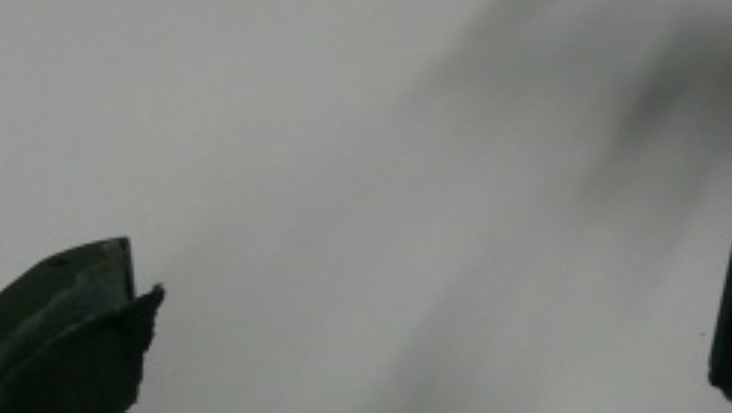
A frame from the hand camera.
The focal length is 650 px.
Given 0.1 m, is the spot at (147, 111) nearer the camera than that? no
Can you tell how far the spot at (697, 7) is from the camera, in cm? ~32.6 cm
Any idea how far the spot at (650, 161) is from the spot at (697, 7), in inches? ~4.8 in
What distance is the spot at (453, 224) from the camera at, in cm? ~22.8 cm
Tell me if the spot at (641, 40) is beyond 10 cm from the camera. yes
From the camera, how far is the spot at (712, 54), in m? ~0.304 m
